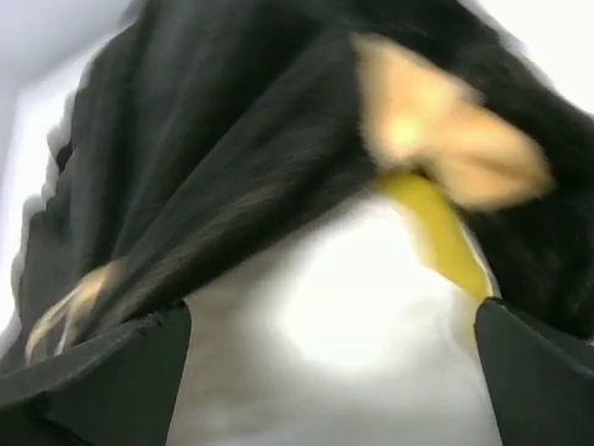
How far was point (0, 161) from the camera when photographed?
2.508ft

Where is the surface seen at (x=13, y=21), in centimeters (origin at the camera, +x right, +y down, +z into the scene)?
(-38.4, -27.5, 68.0)

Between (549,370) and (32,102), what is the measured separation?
846 millimetres

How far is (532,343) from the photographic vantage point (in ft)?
0.33

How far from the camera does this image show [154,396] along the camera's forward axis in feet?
0.39

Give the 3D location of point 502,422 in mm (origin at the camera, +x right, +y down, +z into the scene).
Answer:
(54, 53, 119)

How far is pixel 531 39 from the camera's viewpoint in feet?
0.87

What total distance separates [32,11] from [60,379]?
0.72m

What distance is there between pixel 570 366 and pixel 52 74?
82.1cm

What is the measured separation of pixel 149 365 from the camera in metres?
0.12

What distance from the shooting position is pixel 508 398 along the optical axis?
0.373 feet

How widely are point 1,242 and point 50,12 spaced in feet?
1.07

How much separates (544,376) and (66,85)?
0.75m

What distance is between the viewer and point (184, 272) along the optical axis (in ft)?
0.46

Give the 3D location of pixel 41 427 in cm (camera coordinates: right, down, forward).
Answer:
(-4.0, 3.2, 7.6)

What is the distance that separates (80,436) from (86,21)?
28.03 inches

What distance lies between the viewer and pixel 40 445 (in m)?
0.07

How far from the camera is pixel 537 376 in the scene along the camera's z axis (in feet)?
0.32
